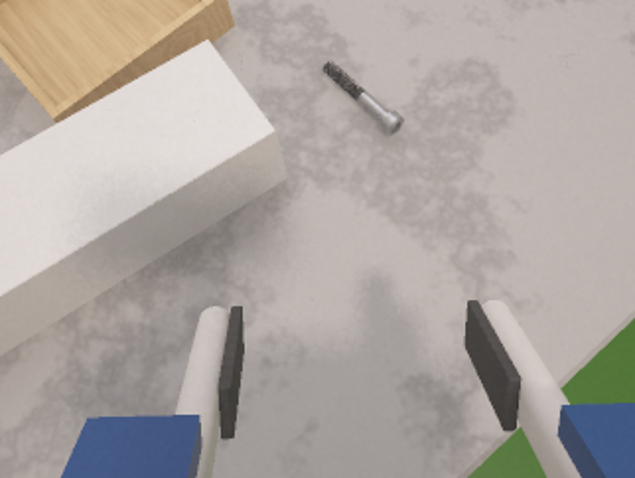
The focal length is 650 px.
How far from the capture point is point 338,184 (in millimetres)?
255

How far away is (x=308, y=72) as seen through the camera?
0.275m

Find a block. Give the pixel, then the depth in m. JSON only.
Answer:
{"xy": [87, 202], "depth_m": 0.218}

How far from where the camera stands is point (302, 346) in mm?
234

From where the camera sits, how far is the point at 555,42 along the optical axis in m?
0.271

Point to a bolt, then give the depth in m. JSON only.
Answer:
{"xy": [365, 99], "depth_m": 0.260}

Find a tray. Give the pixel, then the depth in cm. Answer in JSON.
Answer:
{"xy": [91, 4], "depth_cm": 29.4}

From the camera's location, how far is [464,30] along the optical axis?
0.909 feet

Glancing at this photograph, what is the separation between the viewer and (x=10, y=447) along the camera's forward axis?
230 mm
